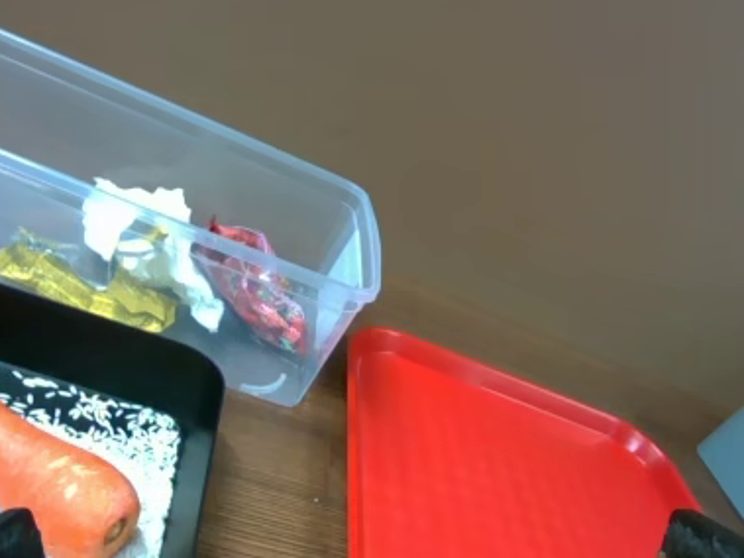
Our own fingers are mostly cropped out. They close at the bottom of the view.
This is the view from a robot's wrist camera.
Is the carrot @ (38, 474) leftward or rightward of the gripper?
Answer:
Hmm, left.
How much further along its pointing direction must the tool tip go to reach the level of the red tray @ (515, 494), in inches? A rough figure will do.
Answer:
The red tray @ (515, 494) is 10 inches ahead.
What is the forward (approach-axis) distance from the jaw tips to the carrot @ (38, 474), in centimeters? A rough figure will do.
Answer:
12 centimeters along the approach axis.
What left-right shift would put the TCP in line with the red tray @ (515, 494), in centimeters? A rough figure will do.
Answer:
Roughly 11 centimeters right for the red tray @ (515, 494).
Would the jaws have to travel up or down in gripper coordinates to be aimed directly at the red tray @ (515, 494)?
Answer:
For pointing at the red tray @ (515, 494), the required vertical shift in the tool frame is down.
